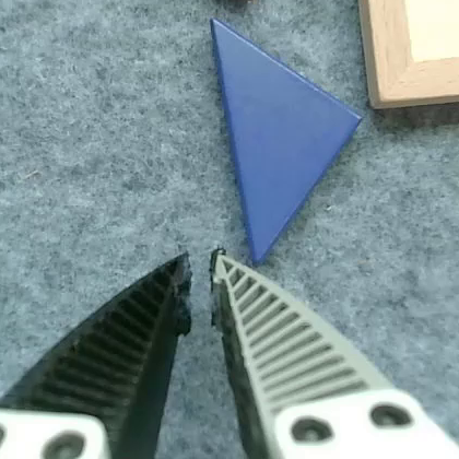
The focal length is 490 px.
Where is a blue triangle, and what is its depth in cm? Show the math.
Location: (289, 126)
Endpoints: (231, 141), (360, 118)
Size in the image = √((360 − 231)² + (141 − 118)²) = 131 px
Real size ≈ 3.3 cm
Depth = focal length × real size / size in the image = 490 × 3.3 / 131 = 12.3 cm
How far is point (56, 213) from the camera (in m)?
0.14
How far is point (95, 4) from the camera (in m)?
0.14
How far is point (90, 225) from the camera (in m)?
0.14
